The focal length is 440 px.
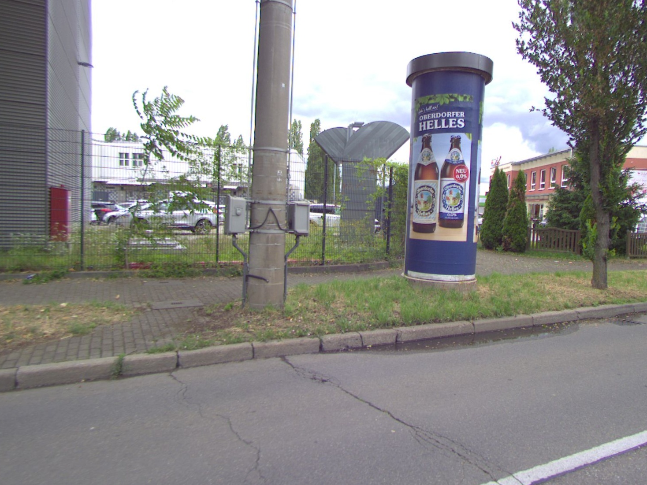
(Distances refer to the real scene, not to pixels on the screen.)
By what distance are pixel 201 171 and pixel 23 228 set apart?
15.5ft

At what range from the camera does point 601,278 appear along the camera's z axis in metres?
10.2

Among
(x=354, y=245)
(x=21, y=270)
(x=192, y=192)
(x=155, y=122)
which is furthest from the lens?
(x=354, y=245)

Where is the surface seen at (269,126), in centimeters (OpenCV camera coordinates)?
(-74, -156, 613)

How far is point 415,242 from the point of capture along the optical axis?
8.11 metres

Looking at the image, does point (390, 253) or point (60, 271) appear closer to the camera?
point (60, 271)

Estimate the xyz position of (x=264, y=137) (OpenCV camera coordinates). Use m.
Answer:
(-0.82, -1.42, 6.14)

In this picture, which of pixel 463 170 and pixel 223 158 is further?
pixel 223 158

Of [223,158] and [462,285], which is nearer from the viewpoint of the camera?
[462,285]

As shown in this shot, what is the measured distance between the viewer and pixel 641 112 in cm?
899

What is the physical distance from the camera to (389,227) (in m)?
11.9

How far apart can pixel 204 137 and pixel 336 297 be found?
178 inches

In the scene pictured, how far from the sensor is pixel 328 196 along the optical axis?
10.3m

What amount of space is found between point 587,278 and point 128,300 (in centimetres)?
961

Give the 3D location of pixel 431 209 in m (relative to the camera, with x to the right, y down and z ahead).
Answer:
(1.97, -0.57, 7.85)

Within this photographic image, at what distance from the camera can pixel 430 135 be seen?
7.79m

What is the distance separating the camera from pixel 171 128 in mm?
9041

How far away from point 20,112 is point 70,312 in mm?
6769

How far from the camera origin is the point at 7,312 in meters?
5.68

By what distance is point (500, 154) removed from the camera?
159 ft

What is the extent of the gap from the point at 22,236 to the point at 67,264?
86.1 inches

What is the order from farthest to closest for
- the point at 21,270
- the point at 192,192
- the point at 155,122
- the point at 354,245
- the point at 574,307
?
the point at 354,245 > the point at 192,192 > the point at 155,122 > the point at 21,270 > the point at 574,307

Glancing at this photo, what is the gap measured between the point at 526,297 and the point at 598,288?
202 centimetres
